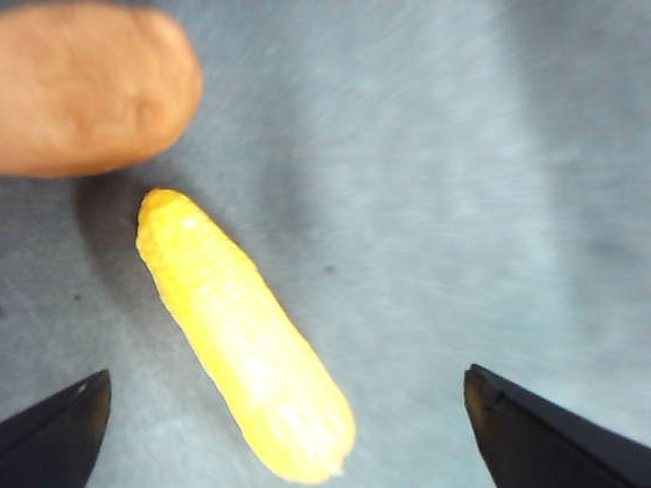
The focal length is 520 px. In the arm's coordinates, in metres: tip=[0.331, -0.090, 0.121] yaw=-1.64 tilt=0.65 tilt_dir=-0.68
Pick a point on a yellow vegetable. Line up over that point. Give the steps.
Yellow vegetable: pixel (241, 331)
Spot straight below the gripper: (206, 378)
Error right in the picture ≈ 0.009 m
Error up in the picture ≈ 0.019 m
Picture right, in the arm's axes = (cos(yaw), sin(yaw)) = (cos(-1.64), sin(-1.64)) = (-0.069, -0.998)
Picture up, in the arm's axes = (-sin(yaw), cos(yaw)) = (0.998, -0.069)
Move = error right × picture right + error up × picture up = 0.009 × (-0.069, -0.998) + 0.019 × (0.998, -0.069) = (0.018, -0.010) m
New position = tip + move = (0.331, -0.090) + (0.018, -0.010) = (0.349, -0.100) m
Length of the move = √(0.018² + (-0.010)²) = 0.021 m
Lined up already (within 0.02 m)? 0.021 ≥ 0.02, so no
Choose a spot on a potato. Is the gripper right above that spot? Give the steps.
Potato: pixel (60, 88)
Spot straight below the gripper: (206, 378)
Error right in the picture ≈ -0.059 m
Error up in the picture ≈ 0.095 m
Picture right, in the arm's axes = (cos(yaw), sin(yaw)) = (cos(-1.64), sin(-1.64)) = (-0.069, -0.998)
Picture up, in the arm's axes = (-sin(yaw), cos(yaw)) = (0.998, -0.069)
Move = error right × picture right + error up × picture up = -0.059 × (-0.069, -0.998) + 0.095 × (0.998, -0.069) = (0.099, 0.052) m
New position = tip + move = (0.331, -0.090) + (0.099, 0.052) = (0.430, -0.038) m
Length of the move = √(0.099² + 0.052²) = 0.112 m
Lined up (within 0.02 m)? 0.112 ≥ 0.02, so no
